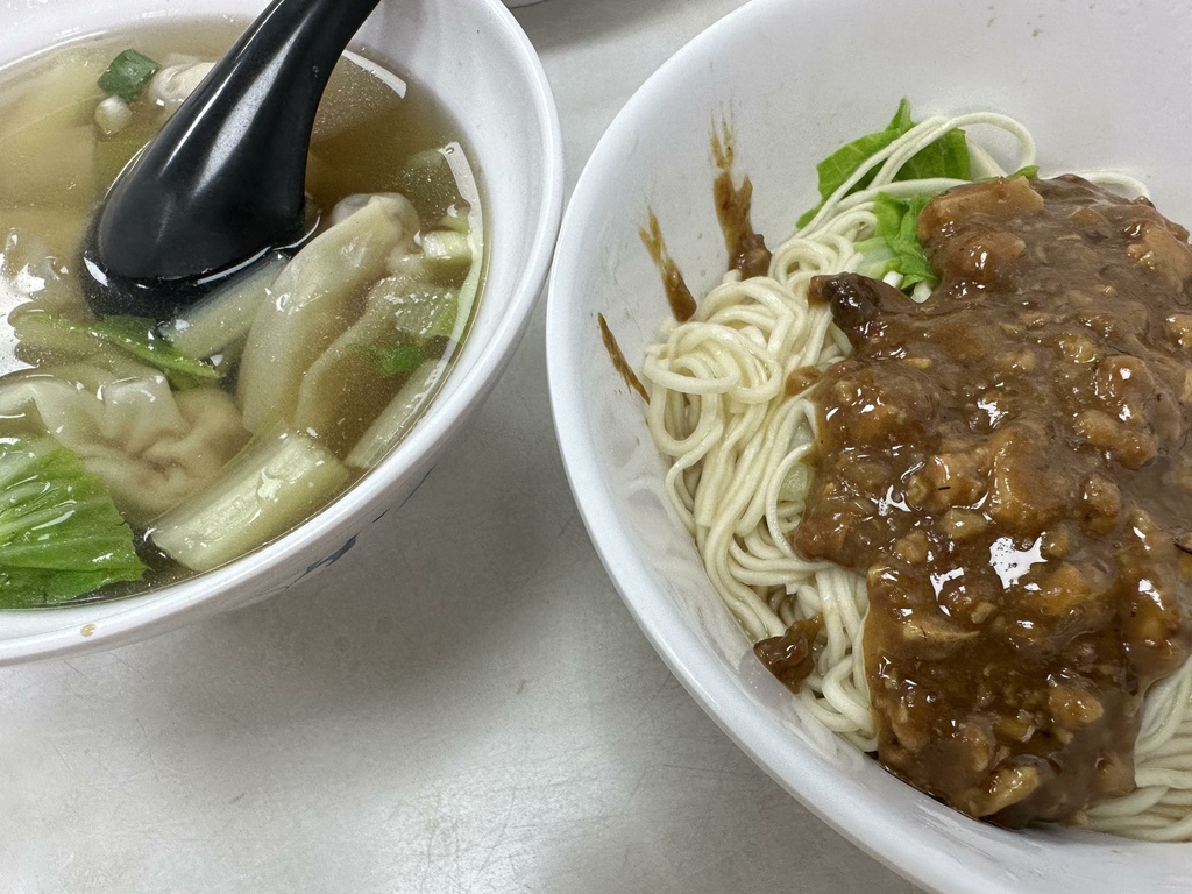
The wonton wrapper located at (317, 304) lies at a distance from the green leafy garnish located at (878, 141) of about 0.127 metres.
The camera is separated from the green leafy garnish located at (878, 141) by 0.234 metres.
In real life, the wonton wrapper located at (317, 304) is about 0.056 metres long.
The image puts the wonton wrapper located at (317, 304) at a depth of 0.212 metres.
